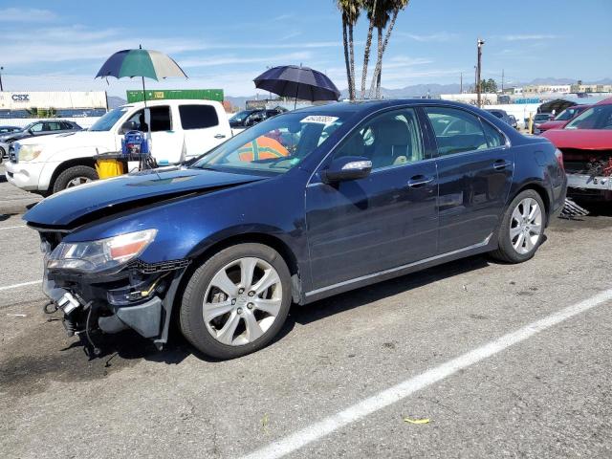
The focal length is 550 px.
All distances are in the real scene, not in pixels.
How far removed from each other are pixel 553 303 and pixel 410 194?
1.42 metres

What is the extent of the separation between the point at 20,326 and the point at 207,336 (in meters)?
1.81

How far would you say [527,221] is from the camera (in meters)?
5.25

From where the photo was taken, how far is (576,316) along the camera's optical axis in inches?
158

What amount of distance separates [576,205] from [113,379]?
20.6 ft

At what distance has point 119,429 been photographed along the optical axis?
9.06 ft

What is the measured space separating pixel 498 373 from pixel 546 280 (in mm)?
1977

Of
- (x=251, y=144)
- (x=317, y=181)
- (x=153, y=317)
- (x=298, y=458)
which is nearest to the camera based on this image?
(x=298, y=458)

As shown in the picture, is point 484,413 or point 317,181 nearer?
point 484,413

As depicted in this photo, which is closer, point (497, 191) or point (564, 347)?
point (564, 347)

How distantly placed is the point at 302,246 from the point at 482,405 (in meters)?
1.48

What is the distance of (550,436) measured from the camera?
2584mm

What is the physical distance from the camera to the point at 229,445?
8.56 feet

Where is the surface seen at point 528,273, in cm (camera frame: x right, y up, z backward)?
(207, -40, -509)

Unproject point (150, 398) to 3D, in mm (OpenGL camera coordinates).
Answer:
(-872, -947, -3068)

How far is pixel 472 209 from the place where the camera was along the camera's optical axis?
4.66m

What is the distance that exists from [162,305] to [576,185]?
19.6 ft

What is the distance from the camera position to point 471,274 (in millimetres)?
5113

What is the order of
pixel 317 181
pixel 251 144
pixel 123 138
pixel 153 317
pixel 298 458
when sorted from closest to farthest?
1. pixel 298 458
2. pixel 153 317
3. pixel 317 181
4. pixel 251 144
5. pixel 123 138

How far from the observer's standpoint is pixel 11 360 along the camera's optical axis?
3.63 meters

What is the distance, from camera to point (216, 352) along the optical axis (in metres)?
3.40

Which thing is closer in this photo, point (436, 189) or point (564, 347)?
point (564, 347)

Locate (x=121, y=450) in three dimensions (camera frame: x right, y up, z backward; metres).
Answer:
(-0.87, -1.05, -2.59)
